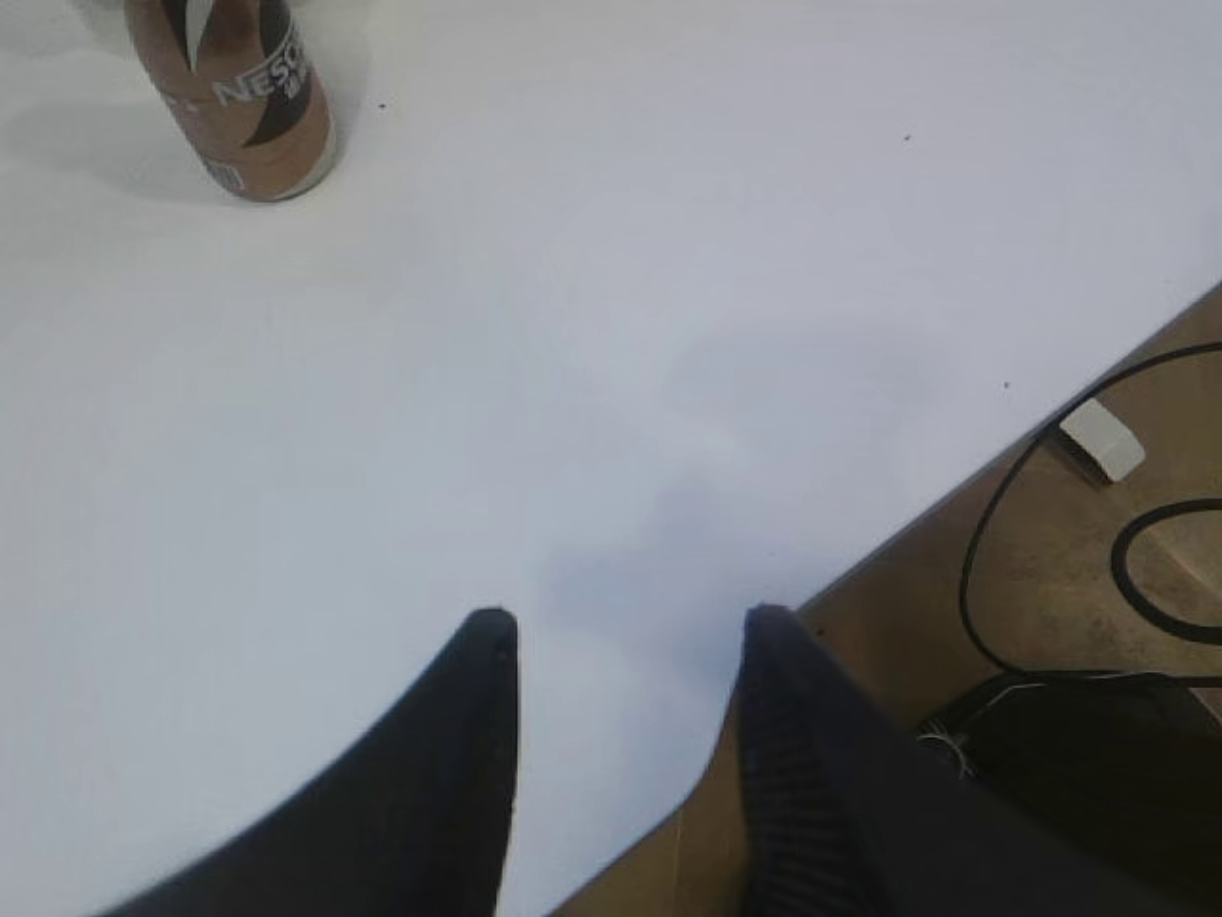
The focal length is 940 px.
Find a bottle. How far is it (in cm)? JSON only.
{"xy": [226, 62], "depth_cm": 34.2}
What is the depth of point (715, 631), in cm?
31.7
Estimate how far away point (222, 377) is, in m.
0.37
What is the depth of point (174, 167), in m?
0.42
